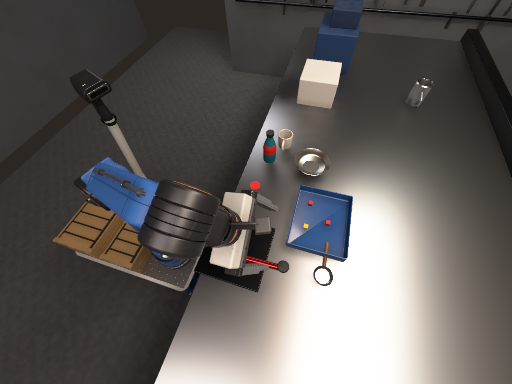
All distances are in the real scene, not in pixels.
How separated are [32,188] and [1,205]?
261 mm

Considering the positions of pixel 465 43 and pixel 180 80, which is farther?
pixel 180 80

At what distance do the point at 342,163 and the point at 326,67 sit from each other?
1.910 ft

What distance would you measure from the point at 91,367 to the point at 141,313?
368mm

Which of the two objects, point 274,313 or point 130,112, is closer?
point 274,313

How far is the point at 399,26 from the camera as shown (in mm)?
2189

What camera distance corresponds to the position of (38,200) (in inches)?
79.65

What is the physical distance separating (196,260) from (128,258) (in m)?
0.39

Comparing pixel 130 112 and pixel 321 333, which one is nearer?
pixel 321 333

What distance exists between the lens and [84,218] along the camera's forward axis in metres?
1.39

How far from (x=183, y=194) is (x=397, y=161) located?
3.595ft

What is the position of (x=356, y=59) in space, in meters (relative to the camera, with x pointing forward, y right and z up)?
(1.539, 0.700, 0.923)

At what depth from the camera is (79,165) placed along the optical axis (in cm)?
223.7

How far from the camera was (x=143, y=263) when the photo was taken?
1.38 m

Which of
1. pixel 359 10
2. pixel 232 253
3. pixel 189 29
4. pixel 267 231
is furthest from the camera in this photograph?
pixel 189 29

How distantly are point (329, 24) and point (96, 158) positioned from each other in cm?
239.0

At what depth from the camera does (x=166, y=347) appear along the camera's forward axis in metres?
1.39

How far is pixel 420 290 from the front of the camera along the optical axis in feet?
2.44

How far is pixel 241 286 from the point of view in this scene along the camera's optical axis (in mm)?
754

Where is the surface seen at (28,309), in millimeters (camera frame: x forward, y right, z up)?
(1535, -1580, -816)

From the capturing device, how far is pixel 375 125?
3.865 feet

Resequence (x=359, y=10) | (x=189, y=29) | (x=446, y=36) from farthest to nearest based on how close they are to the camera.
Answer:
(x=189, y=29), (x=446, y=36), (x=359, y=10)

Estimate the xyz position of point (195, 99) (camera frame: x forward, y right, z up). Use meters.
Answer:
(2.767, -0.757, 1.158)
